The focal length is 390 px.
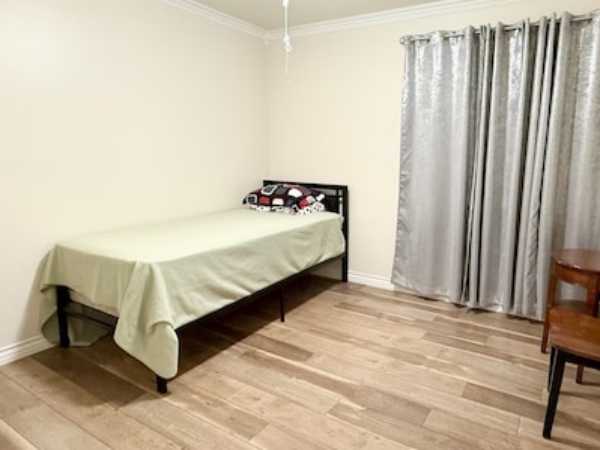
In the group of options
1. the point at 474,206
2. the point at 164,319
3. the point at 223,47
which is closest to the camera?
the point at 164,319

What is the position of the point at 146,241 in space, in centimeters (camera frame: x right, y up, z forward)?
(-88, -9, 254)

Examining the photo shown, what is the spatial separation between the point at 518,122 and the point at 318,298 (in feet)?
6.77

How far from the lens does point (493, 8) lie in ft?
8.35

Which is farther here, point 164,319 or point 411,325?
point 411,325

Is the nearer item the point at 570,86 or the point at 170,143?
the point at 570,86

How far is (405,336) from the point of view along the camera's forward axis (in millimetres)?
2605

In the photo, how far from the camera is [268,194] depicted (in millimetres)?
3591

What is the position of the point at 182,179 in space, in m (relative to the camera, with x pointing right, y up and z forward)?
(-0.89, 0.37, 3.30)

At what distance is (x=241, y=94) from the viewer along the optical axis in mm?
3631

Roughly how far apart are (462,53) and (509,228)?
1.31 m

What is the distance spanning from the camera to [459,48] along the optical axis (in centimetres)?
266

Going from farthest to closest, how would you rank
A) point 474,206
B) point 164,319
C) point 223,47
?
1. point 223,47
2. point 474,206
3. point 164,319

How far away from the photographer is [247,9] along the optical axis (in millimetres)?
3188

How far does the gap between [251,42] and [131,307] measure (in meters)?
2.61

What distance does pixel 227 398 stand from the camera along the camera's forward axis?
83.5 inches

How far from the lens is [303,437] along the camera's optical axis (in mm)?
1801

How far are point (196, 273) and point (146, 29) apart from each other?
183 cm

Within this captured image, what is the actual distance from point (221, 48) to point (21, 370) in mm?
2597

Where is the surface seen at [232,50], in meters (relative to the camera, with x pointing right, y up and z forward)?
(-0.56, 1.53, 3.49)

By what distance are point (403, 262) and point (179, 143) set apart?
79.9 inches

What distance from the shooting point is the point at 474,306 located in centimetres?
289
